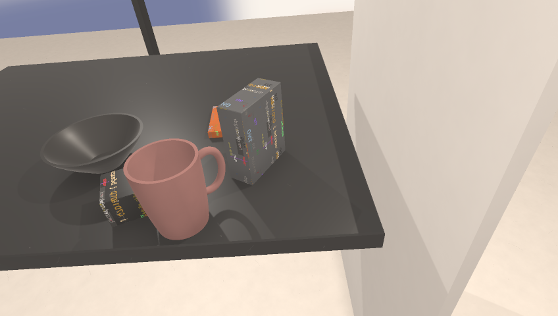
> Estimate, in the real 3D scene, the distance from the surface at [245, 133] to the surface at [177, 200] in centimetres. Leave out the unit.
12
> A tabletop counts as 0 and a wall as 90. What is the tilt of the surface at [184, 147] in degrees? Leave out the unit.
90
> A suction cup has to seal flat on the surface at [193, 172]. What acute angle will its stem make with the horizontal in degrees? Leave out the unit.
1
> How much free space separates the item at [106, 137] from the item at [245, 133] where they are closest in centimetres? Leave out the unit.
15
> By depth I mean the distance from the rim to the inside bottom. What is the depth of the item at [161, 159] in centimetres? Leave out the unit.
10
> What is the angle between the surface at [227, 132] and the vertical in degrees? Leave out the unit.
0
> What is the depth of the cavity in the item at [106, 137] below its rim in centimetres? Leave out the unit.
5
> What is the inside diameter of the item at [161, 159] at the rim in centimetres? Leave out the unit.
7
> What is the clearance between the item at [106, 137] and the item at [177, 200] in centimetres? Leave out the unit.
10
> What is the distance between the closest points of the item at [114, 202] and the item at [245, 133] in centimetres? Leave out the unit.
12
